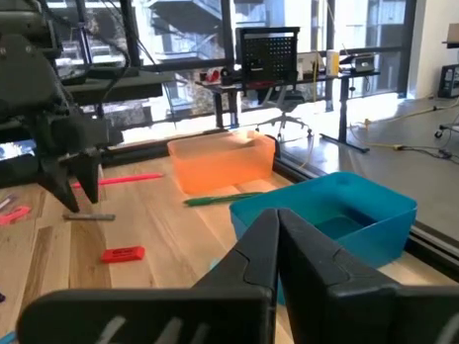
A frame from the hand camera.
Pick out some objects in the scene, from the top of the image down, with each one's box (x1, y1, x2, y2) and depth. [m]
1. office chair: [256, 86, 313, 138]; 3.767 m
2. orange plastic bin: [168, 131, 275, 194]; 0.545 m
3. teal plastic bin: [230, 172, 416, 268]; 0.407 m
4. green pen: [184, 192, 263, 207]; 0.514 m
5. red eraser: [101, 246, 145, 263]; 0.392 m

